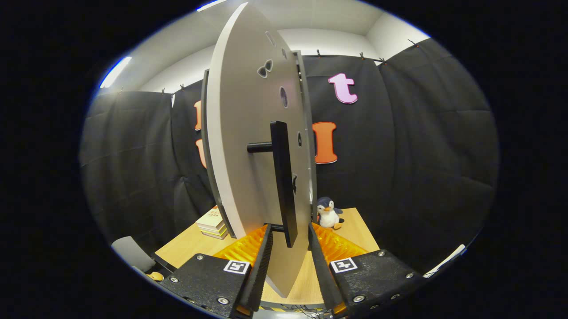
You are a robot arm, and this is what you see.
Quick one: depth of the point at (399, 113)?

78.9 cm.

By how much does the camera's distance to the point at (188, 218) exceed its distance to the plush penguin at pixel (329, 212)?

41.0 cm.

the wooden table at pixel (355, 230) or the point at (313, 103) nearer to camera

The wooden table at pixel (355, 230).

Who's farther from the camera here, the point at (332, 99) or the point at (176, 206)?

The point at (176, 206).

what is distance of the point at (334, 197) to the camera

104.5 cm.

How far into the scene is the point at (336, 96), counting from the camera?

90.6 cm.

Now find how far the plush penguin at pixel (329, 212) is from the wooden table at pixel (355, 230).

19.2 cm.

